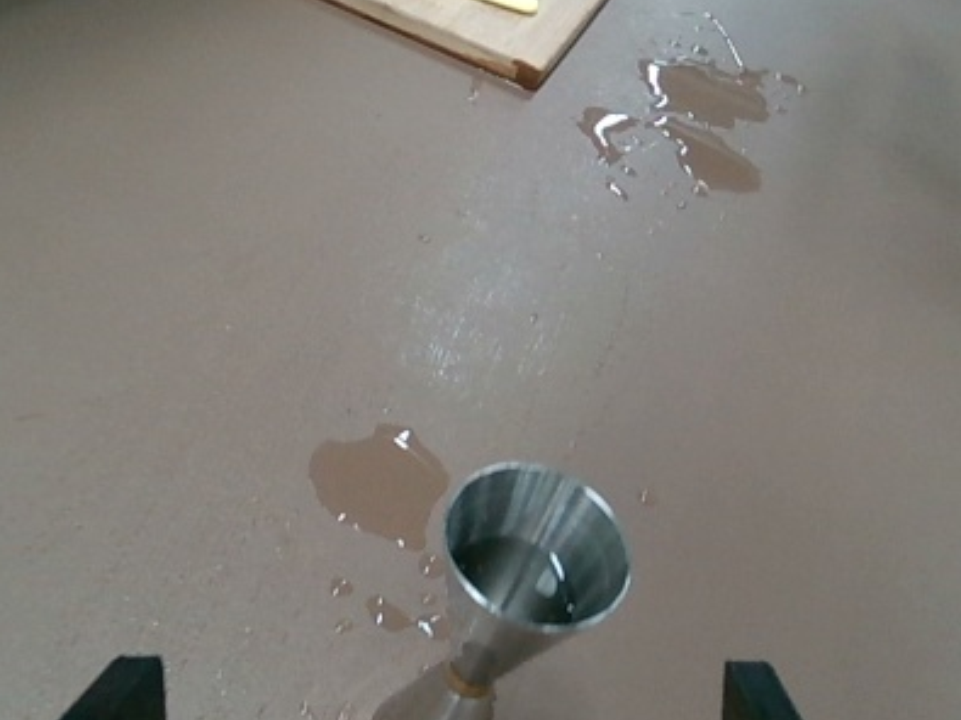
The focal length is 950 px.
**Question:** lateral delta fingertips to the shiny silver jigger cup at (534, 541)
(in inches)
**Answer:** 0.7 to the right

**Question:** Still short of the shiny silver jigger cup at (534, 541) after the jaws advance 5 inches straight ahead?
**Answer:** no

